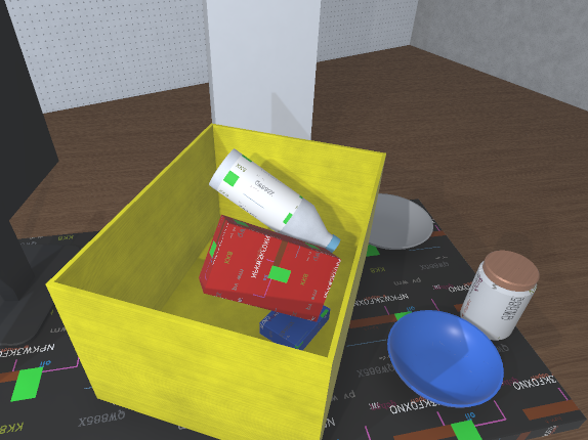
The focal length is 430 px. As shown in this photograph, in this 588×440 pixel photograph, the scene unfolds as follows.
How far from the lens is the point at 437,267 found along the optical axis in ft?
2.64

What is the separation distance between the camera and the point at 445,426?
0.57 meters

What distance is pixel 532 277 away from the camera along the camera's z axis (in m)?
0.61

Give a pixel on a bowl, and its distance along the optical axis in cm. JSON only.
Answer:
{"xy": [399, 223], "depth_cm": 89.8}

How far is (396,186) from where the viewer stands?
7.086 ft

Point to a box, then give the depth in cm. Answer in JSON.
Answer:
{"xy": [267, 269], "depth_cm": 58.3}

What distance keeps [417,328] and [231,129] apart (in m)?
0.44

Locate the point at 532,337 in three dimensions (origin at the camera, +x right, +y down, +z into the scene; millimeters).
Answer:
(800, 394, 1463)

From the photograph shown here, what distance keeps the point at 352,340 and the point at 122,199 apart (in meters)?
1.61

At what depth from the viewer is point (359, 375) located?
24.43 inches

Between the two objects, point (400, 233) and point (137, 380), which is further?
point (400, 233)

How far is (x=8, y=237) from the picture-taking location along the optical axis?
655 mm

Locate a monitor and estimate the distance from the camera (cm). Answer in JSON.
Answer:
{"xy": [13, 174], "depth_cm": 70.6}

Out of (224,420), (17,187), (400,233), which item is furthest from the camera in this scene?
(400,233)

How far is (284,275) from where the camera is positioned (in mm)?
592

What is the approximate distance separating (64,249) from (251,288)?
419mm

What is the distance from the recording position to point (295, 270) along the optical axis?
0.60 meters

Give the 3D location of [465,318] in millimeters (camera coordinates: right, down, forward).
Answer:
(272, 157, 690)

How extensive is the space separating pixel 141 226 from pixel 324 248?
268 mm
